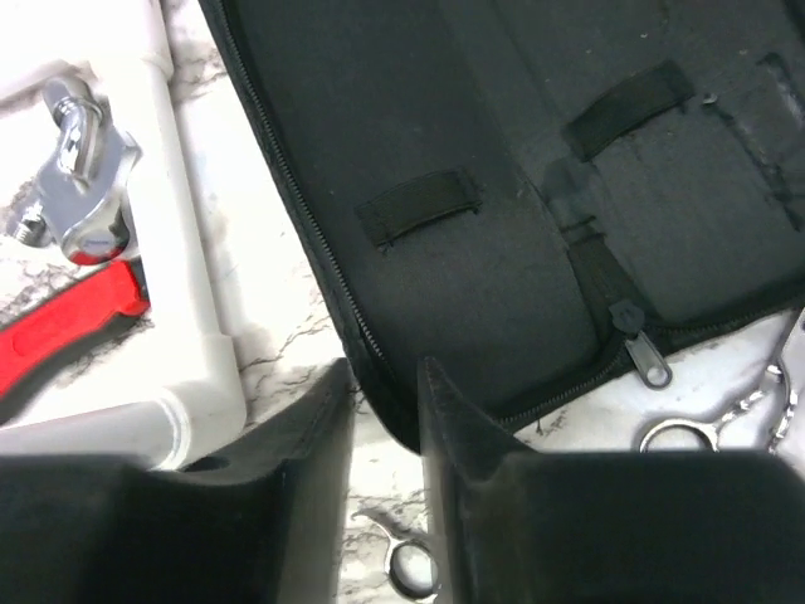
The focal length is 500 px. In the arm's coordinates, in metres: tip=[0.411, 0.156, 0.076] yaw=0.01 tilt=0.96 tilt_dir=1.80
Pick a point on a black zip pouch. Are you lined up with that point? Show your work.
Black zip pouch: at (544, 195)
Going straight down, the gripper lands at: (424, 360)
Offset right in the picture ~ 0.047 m
Offset up in the picture ~ 0.062 m
Picture right, in the arm's axes = (cos(yaw), sin(yaw)) = (cos(0.01), sin(0.01)) = (1.000, 0.010)
Picture up, in the arm's axes = (-sin(yaw), cos(yaw)) = (-0.010, 1.000)
Move = offset right * picture right + offset up * picture up = 0.047 * (1.000, 0.010) + 0.062 * (-0.010, 1.000) = (0.046, 0.062) m
Goal = tip + move = (0.411, 0.156) + (0.046, 0.062) = (0.457, 0.218) m
Length of the move = sqrt(0.046**2 + 0.062**2) = 0.077 m
Lined up (within 0.02 m)? 0.077 >= 0.02, so no
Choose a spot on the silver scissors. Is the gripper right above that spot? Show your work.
Silver scissors: at (786, 364)
Going straight down, the gripper lands at: (424, 360)
Offset right in the picture ~ 0.126 m
Offset up in the picture ~ -0.002 m
Picture right, in the arm's axes = (cos(yaw), sin(yaw)) = (cos(0.01), sin(0.01)) = (1.000, 0.010)
Picture up, in the arm's axes = (-sin(yaw), cos(yaw)) = (-0.010, 1.000)
Move = offset right * picture right + offset up * picture up = 0.126 * (1.000, 0.010) + (-0.002) * (-0.010, 1.000) = (0.126, -0.001) m
Goal = tip + move = (0.411, 0.156) + (0.126, -0.001) = (0.537, 0.155) m
Length of the move = sqrt(0.126**2 + (-0.001)**2) = 0.126 m
Lined up (within 0.02 m)? 0.126 >= 0.02, so no
